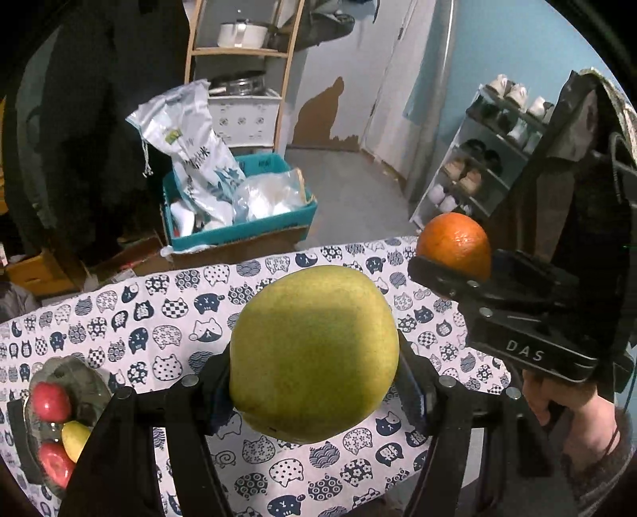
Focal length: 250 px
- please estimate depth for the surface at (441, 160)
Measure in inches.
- Its depth is about 48.8 in.
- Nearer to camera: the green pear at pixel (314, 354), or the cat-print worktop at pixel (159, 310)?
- It's the green pear.
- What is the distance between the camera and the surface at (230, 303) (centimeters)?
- The surface at (230, 303) sits about 35.4 cm away.
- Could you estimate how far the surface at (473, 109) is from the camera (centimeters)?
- I'd say 73.5 cm.
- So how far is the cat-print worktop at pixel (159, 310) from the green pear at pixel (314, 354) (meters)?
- approx 0.319 m
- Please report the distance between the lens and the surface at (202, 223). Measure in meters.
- It's about 0.521 m away.
